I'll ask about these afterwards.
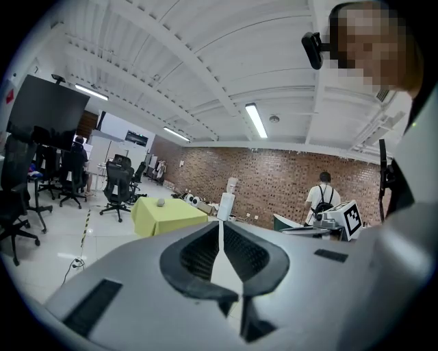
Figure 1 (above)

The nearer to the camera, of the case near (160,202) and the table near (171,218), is the table.
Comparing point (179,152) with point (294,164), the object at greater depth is point (179,152).
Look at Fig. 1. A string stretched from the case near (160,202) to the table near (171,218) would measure 0.28 meters.
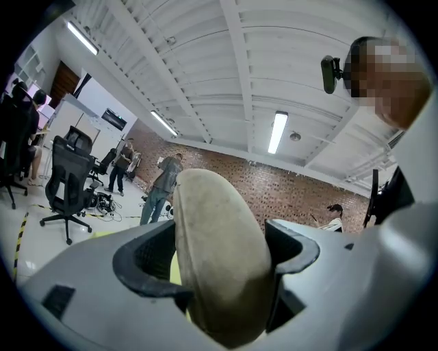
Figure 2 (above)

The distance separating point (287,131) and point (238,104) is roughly 1.20 meters.
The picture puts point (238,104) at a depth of 1.82 meters.
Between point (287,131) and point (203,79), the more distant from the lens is point (287,131).
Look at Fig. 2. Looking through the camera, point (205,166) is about 3.33 meters away.
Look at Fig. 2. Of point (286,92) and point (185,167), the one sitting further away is point (185,167).
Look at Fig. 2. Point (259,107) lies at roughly 1.69 meters from the camera.
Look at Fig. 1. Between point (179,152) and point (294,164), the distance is 5.26 meters.
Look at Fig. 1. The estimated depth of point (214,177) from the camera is 3.82 meters.
